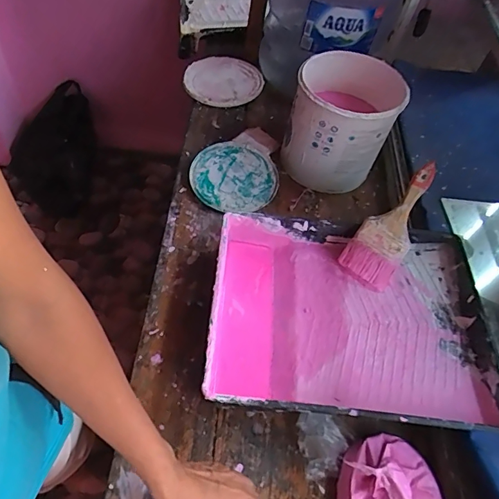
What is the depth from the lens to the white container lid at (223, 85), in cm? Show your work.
Opposite edges: (183, 76), (263, 87)
Physical size across the line of sight ≈ 18.4 cm
Apparent size = √((263 - 183)² + (87 - 76)²) = 81 px
Focal length ≈ 430 px
Distance from the camera = focal length · physical size / apparent size = 430 · 18.4 / 81 = 97.7 cm
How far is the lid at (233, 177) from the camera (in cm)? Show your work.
Opposite edges: (188, 177), (278, 177)
Physical size across the line of sight ≈ 16.6 cm
Apparent size = 278 - 188 = 90 px
Distance from the camera = focal length · physical size / apparent size = 430 · 16.6 / 90 = 79.3 cm
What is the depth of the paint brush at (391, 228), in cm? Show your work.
Opposite edges: (431, 161), (358, 280)
Physical size across the line of sight ≈ 20.3 cm
Apparent size = √((431 - 358)² + (280 - 161)²) = 140 px
Distance from the camera = focal length · physical size / apparent size = 430 · 20.3 / 140 = 62.4 cm
